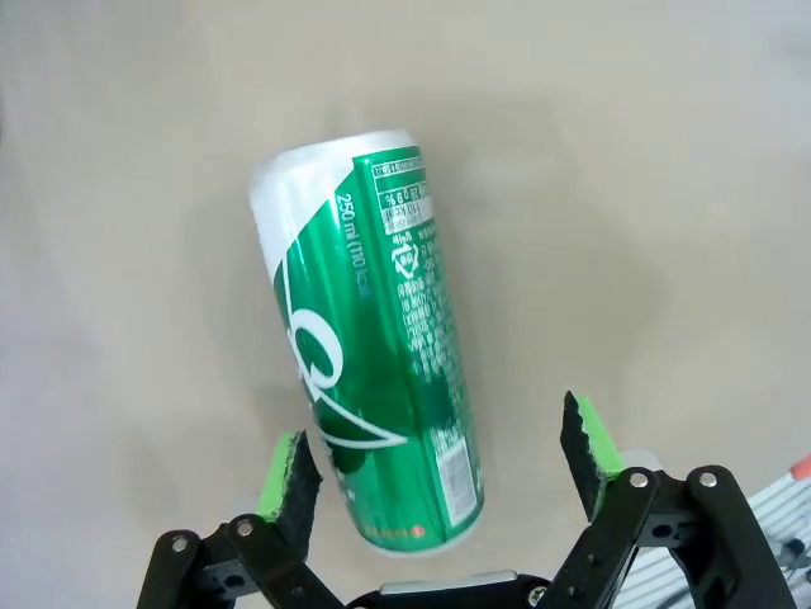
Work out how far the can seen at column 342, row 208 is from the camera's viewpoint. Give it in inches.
4.3 inches
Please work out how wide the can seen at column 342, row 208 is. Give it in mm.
46 millimeters
